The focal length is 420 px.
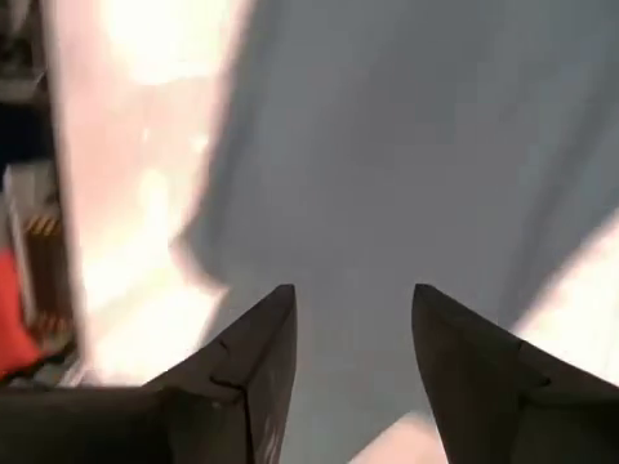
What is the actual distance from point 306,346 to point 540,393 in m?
0.27

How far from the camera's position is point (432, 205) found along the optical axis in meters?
0.24

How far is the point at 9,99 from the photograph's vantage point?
0.35 metres

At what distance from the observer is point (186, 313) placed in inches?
14.35

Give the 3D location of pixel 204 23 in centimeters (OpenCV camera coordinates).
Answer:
(-7.6, -15.1, 30.1)

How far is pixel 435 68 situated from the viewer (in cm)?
22.8

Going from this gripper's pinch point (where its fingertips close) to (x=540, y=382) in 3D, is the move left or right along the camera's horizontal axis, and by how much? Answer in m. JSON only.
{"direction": "right", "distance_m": 0.022}

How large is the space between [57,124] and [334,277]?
298mm

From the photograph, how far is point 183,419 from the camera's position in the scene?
0.04m

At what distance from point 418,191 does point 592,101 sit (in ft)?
0.32

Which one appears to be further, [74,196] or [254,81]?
[74,196]

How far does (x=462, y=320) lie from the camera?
0.08m

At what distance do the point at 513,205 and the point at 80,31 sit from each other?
0.36 metres

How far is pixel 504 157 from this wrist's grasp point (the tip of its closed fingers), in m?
0.16

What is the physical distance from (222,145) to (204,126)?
0.02 m

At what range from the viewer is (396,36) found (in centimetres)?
23.2

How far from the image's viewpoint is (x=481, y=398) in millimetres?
69

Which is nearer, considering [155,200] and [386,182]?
[386,182]

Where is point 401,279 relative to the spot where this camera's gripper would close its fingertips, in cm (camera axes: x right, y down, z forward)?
(4.6, 1.1, 15.2)

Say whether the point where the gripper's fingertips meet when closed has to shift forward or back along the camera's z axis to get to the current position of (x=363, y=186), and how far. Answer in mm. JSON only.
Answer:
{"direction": "forward", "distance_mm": 149}

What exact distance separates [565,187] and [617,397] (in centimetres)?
19.5

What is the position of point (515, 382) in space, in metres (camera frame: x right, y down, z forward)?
(0.030, 0.022, 0.060)

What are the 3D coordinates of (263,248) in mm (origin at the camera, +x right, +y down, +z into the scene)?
(-33, 12, 300)

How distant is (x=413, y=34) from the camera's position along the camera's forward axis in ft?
0.75

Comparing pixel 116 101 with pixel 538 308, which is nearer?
pixel 538 308
